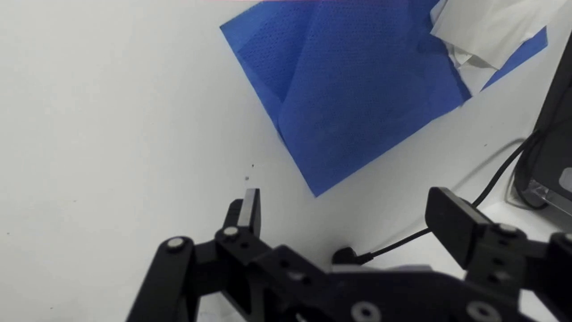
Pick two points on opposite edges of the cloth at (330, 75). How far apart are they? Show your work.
Real size ≈ 20.5 cm
Edges: (267, 111), (430, 20)
Size in pixels = √((430 - 267)² + (111 - 20)²) = 187 px
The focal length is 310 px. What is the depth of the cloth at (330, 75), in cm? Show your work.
Depth = focal length × real size / size in pixels = 310 × 20.5 / 187 = 34.0 cm
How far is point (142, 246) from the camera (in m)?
0.361
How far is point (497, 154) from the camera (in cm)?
52.5
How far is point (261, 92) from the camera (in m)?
0.314
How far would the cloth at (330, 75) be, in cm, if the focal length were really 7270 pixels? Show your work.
Depth = focal length × real size / size in pixels = 7270 × 20.5 / 187 = 797.0 cm
